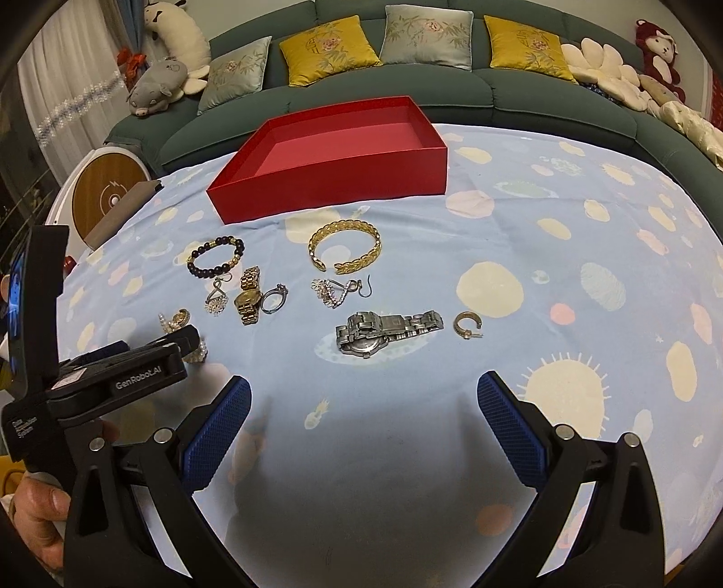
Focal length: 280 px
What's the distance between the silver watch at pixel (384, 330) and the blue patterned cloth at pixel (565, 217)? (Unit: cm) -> About 21.3 cm.
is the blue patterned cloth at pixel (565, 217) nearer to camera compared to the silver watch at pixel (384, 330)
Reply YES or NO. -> NO.
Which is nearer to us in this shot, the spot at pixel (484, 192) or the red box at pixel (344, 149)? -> The spot at pixel (484, 192).
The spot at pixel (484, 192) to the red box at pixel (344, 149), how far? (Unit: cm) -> About 20.5 cm.
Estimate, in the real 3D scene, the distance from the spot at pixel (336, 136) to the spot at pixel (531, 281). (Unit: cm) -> About 36.0 cm.
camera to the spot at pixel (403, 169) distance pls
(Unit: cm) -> About 23.2 cm.
